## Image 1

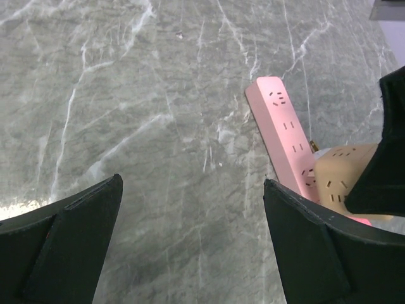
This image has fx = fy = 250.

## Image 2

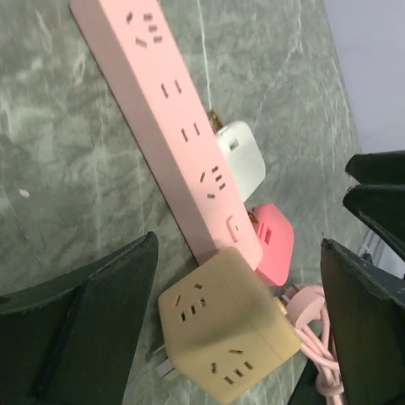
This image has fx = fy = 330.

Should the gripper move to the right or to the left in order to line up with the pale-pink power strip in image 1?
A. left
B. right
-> B
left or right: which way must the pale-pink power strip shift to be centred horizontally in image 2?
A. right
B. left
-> A
